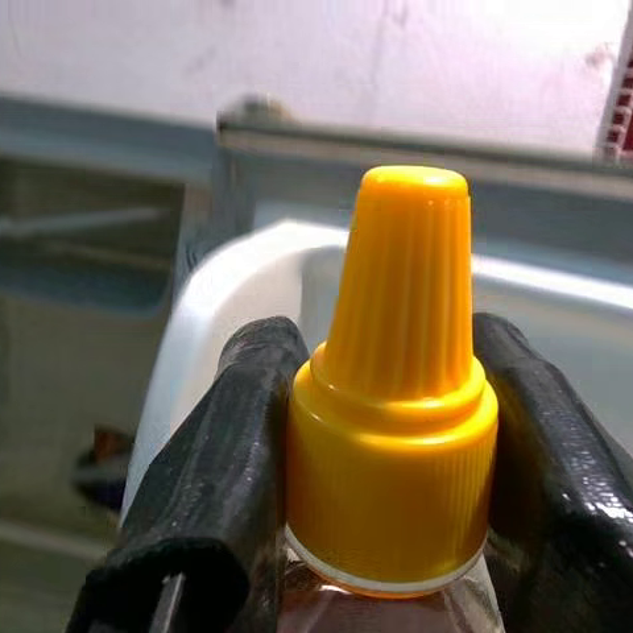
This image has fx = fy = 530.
1. Ignore everything else; how wide is the ribbed yellow cap in centimeters? Number only.
2.7
2. How long would the ribbed yellow cap be if I held it up to a ruler in centimeters? Number only.
5.5
3. What's the range from the camera to the ribbed yellow cap in centimeters? Number only.
6.3
